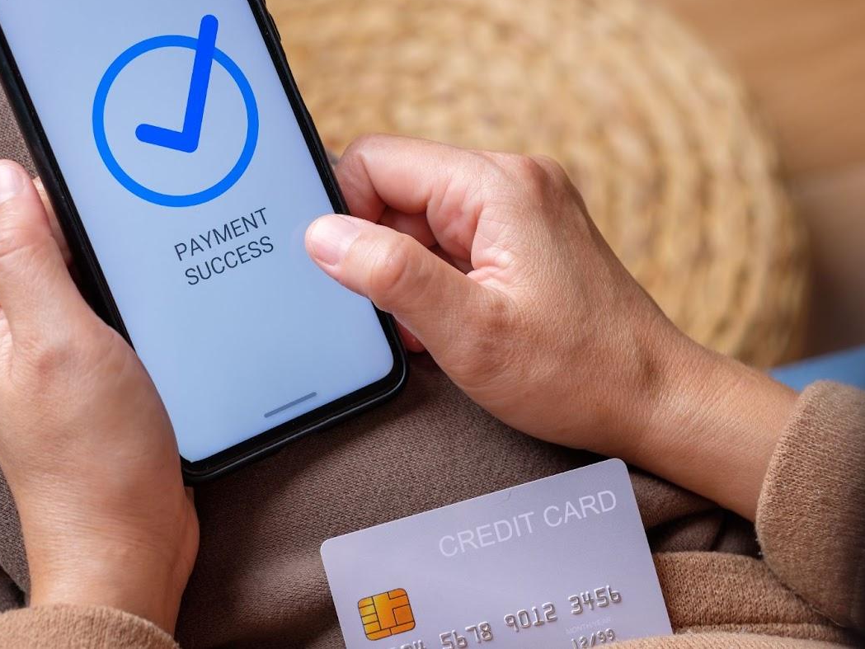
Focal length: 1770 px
The distance from the camera to the surface at (x=808, y=129) is 0.900m.
The smartphone at (x=184, y=165) is at a depth of 0.497m.
In camera coordinates, the woven rattan pouf at (x=552, y=99) has a depth of 0.740m.
The credit card at (x=503, y=571) sits 0.475m from the camera.
Relative to the camera, the surface at (x=351, y=2) sits at a depth of 0.763m.
Relative to the camera, the black phone case at (x=61, y=190) sits at a depth of 0.485m.
